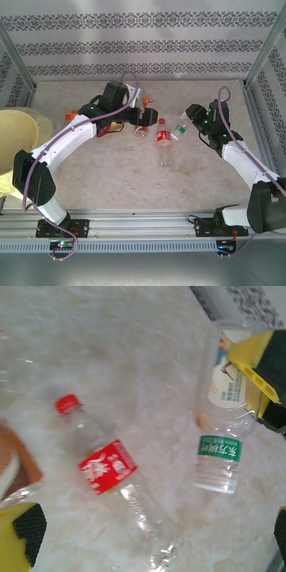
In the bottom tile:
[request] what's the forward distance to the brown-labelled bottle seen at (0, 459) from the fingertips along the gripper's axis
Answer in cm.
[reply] 11.8 cm
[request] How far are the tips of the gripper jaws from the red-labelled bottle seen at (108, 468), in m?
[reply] 0.189 m
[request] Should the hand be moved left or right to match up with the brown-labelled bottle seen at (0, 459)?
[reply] Left
